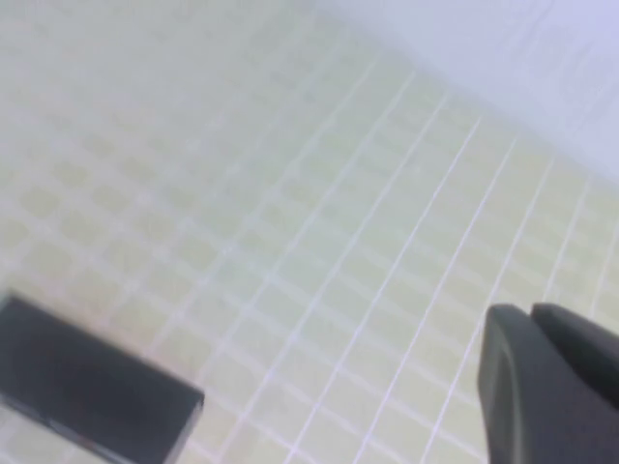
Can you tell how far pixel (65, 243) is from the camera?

It's about 54.7 centimetres away.

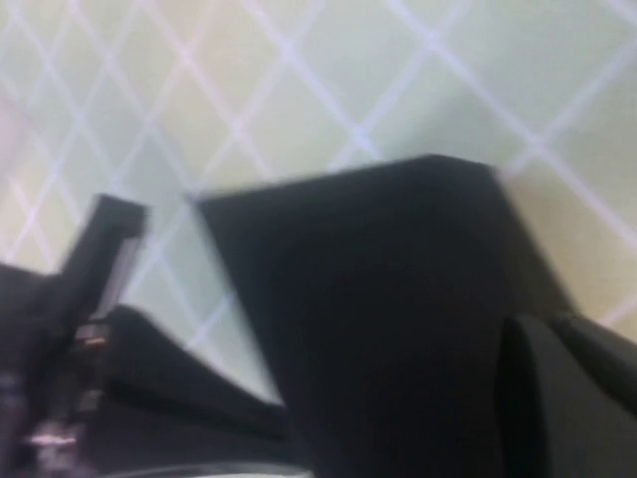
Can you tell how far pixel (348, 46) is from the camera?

It's about 24.5 centimetres away.

